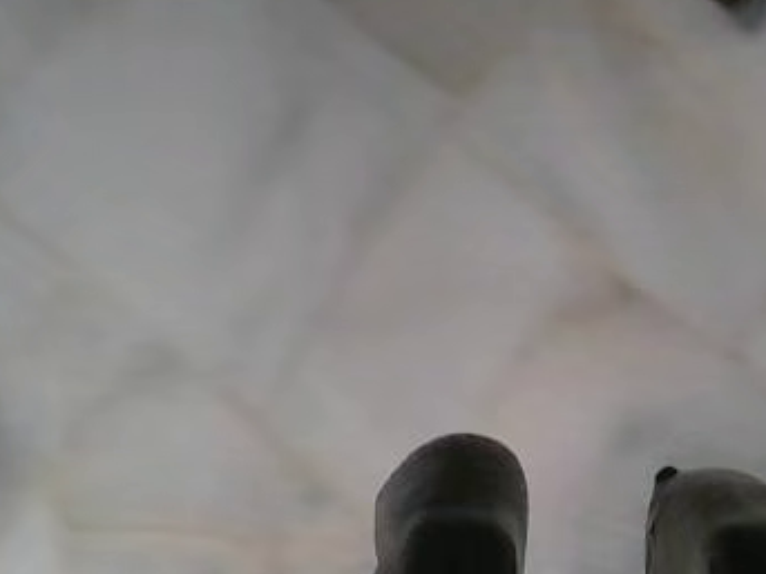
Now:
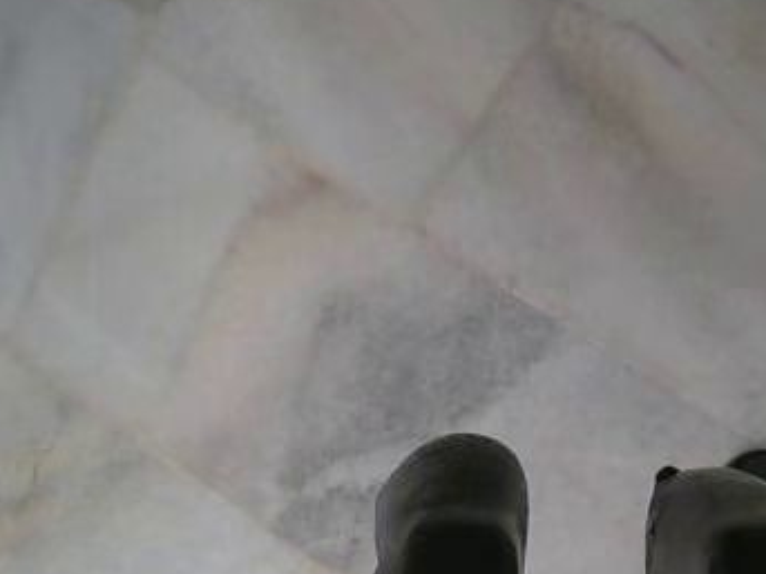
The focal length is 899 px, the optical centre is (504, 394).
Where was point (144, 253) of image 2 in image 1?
[425, 343]
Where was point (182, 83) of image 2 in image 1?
[486, 172]
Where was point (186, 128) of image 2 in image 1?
[486, 218]
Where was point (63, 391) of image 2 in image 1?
[316, 479]
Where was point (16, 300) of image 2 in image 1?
[272, 375]
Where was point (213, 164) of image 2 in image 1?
[513, 259]
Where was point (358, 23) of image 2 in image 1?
[687, 136]
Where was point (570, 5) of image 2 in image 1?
out of view
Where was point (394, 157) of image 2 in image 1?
[715, 277]
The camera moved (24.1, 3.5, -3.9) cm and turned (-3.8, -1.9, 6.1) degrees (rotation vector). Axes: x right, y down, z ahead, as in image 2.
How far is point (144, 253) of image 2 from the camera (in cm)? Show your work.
In image 1: (425, 343)
Lens distortion: small
With the camera's turn undone = (425, 343) rotated by (3.8, 1.9, -6.1) degrees = (446, 290)
Disparity in x = 446 - 144 = 302 px
Pixels from centre = 446 - 504 = -58 px
Depth = (focal length × move right - pixels from centre × move ahead) / disparity = (899 × 24.1 - (-58) × (-3.9)) / 302 = (21665.9 - 226.2) / 302 = 21439.7 / 302 = 71.0 cm
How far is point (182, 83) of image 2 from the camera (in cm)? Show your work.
In image 1: (486, 172)
Lens distortion: small
With the camera's turn undone = (486, 172) rotated by (3.8, 1.9, -6.1) degrees = (489, 109)
Disparity in x = 489 - 182 = 307 px
Pixels from centre = 489 - 504 = -15 px
Depth = (focal length × move right - pixels from centre × move ahead) / disparity = (899 × 24.1 - (-15) × (-3.9)) / 307 = (21665.9 - 58.5) / 307 = 21607.4 / 307 = 70.4 cm
